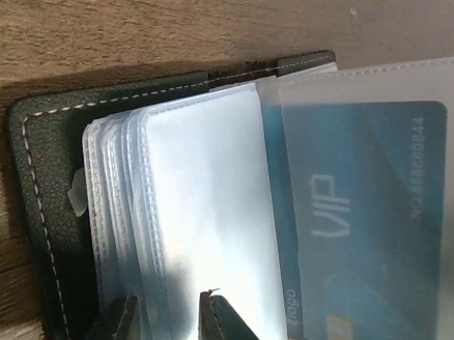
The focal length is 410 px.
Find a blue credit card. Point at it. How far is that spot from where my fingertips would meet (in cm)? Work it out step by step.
Where the fingertips would meet: at (169, 320), depth ≈ 9.5 cm
Blue credit card: at (357, 168), depth ≈ 10.9 cm
Forward = object depth - fingertip depth = 10.9 - 9.5 = 1.4 cm
Right of the fingertips ≈ 5.1 cm
Down from the fingertips ≈ -3.6 cm
Total distance = √(forward² + right² + down²) = √(1.4² + 5.1² + (-3.6)²) = 6.4 cm
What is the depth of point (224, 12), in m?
0.125
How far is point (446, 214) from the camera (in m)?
0.098
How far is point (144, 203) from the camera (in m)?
0.083
